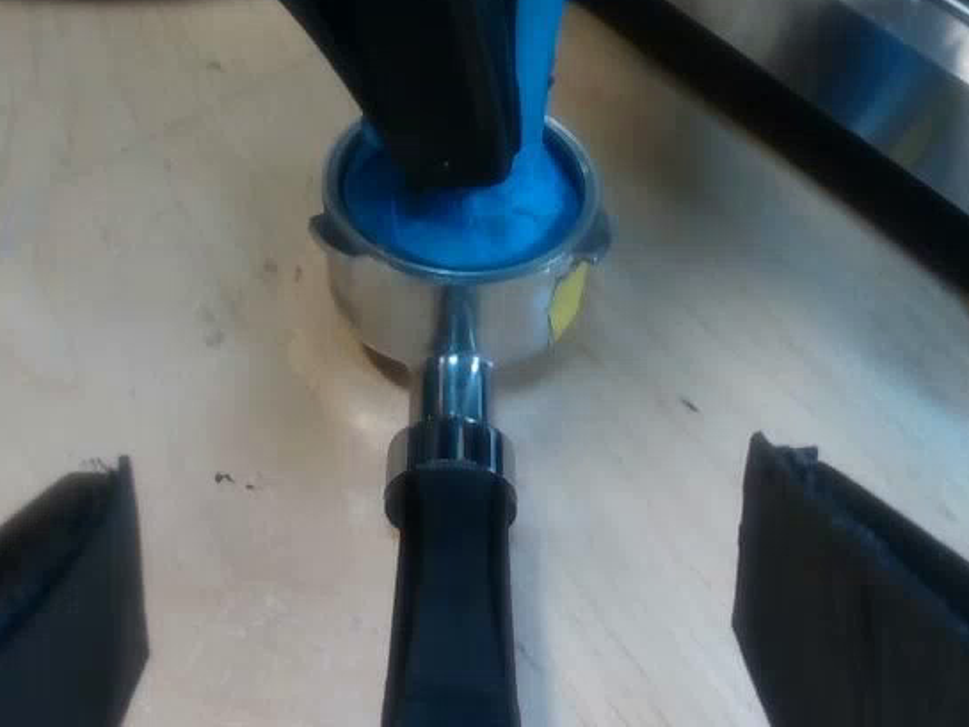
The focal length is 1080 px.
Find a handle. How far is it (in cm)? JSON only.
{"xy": [448, 509], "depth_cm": 20.0}
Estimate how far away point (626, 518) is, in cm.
23.3
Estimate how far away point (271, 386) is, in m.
0.246
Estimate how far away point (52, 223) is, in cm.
26.9
